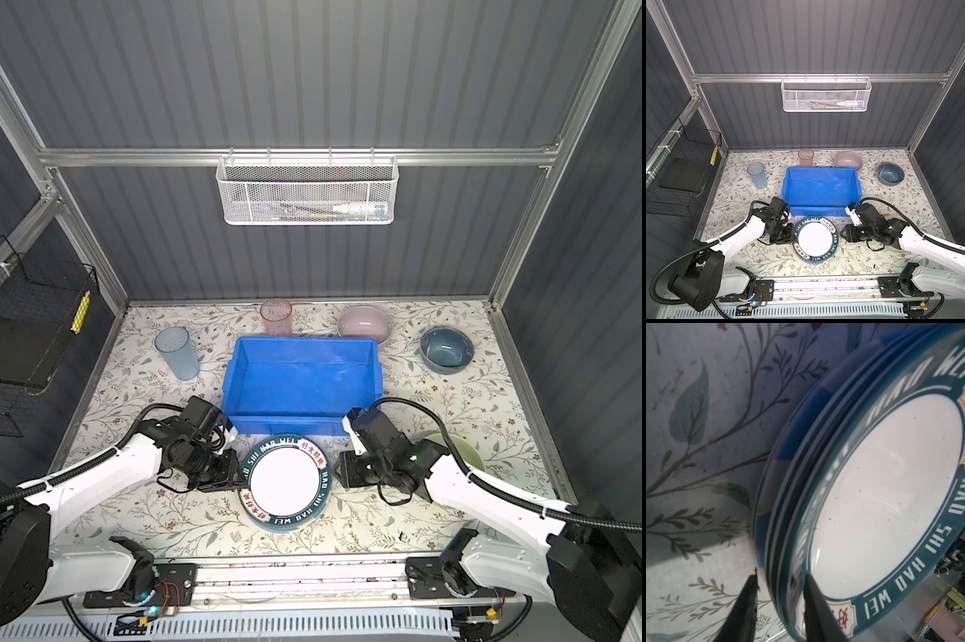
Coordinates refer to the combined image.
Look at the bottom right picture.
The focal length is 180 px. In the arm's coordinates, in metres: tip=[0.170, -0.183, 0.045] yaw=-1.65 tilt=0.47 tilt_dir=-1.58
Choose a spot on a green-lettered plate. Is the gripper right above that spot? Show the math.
Green-lettered plate: pixel (883, 494)
Where the gripper would land: (777, 586)
Error right in the image: about 0.081 m
Error up in the image: about 0.030 m
Image right, in the arm's axes = (cos(yaw), sin(yaw)) = (cos(-1.65), sin(-1.65)) = (-0.079, -0.997)
Image up, in the arm's axes = (-sin(yaw), cos(yaw)) = (0.997, -0.079)
Move = error right * image right + error up * image up = 0.081 * (-0.079, -0.997) + 0.030 * (0.997, -0.079) = (0.024, -0.083) m
Goal = tip + move = (0.170, -0.183) + (0.024, -0.083) = (0.194, -0.266) m
Distance to move = sqrt(0.024^2 + (-0.083)^2) = 0.086 m
Lined up (within 0.02 m)? 0.086 >= 0.02, so no
